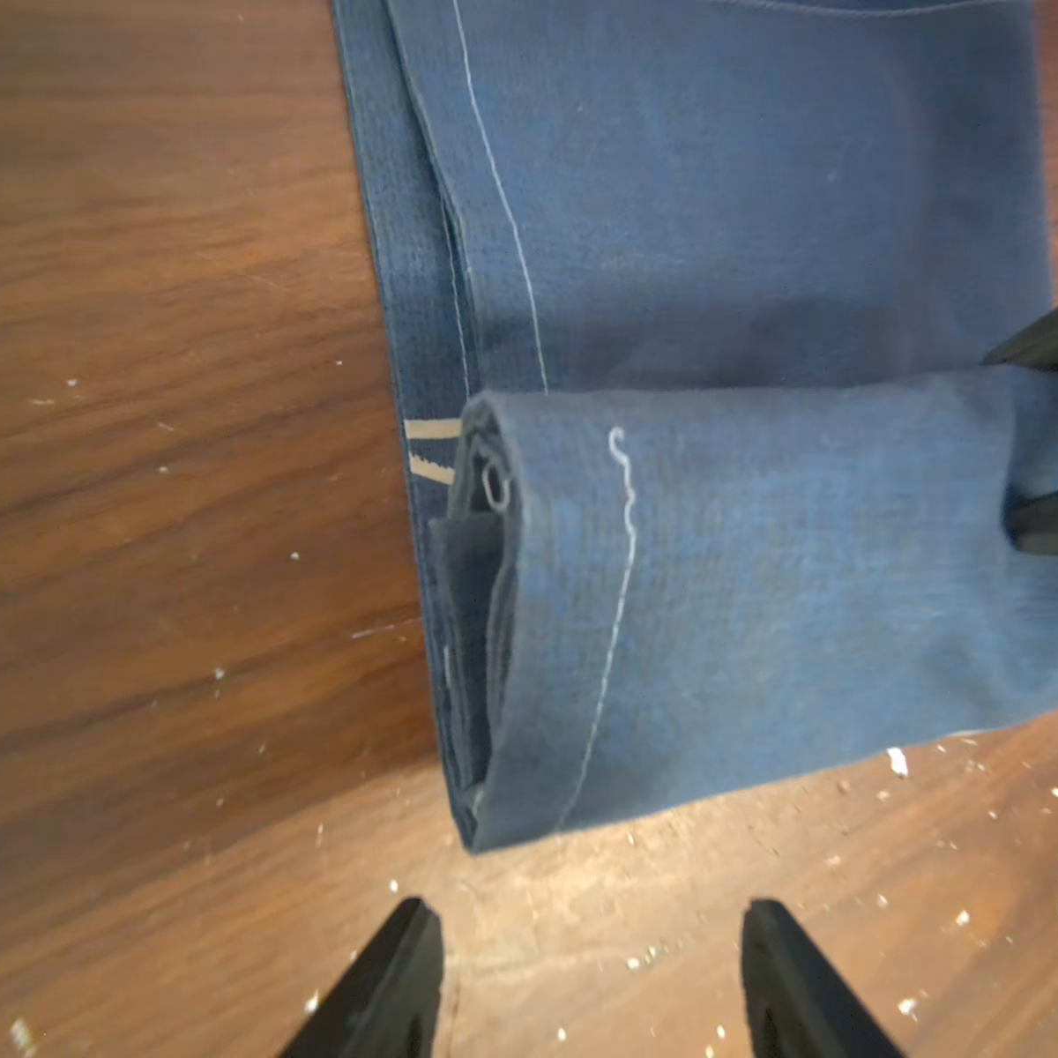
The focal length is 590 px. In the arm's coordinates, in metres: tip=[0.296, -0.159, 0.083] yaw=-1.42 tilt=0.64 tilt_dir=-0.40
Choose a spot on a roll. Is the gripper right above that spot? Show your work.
Roll: pixel (745, 596)
Spot straight below the gripper: (541, 824)
Offset right in the image ~ 0.033 m
Offset up in the image ~ 0.042 m
Image right, in the arm's axes = (cos(yaw), sin(yaw)) = (cos(-1.42), sin(-1.42)) = (0.150, -0.989)
Image up, in the arm's axes = (-sin(yaw), cos(yaw)) = (0.989, 0.150)
Move = offset right * image right + offset up * image up = 0.033 * (0.150, -0.989) + 0.042 * (0.989, 0.150) = (0.046, -0.026) m
Goal = tip + move = (0.296, -0.159) + (0.046, -0.026) = (0.342, -0.185) m
Length of the move = sqrt(0.046**2 + (-0.026)**2) = 0.053 m
Lined up (within 0.02 m)? 0.053 >= 0.02, so no
